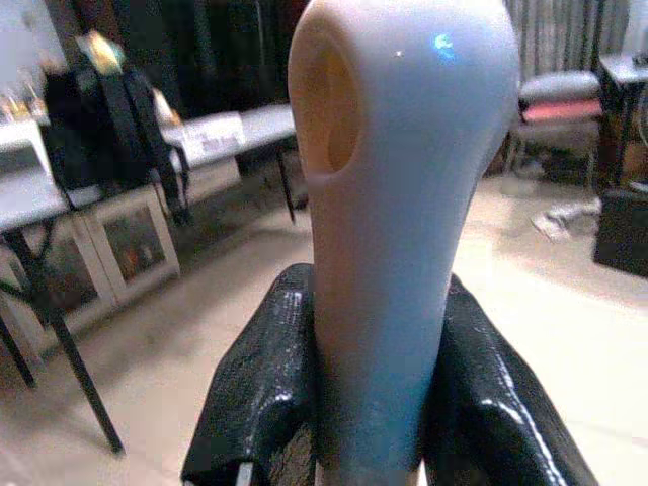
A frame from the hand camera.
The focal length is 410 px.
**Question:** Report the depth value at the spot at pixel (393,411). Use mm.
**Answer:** 65 millimeters

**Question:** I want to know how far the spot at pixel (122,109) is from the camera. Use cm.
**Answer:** 85.6 centimeters

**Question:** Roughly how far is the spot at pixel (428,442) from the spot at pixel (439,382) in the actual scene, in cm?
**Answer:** 1.2 centimeters

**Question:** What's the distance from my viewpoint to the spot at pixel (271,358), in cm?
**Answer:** 6.0 centimeters

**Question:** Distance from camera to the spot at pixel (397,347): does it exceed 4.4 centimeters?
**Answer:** yes

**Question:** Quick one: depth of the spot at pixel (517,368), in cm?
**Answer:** 6.3 centimeters

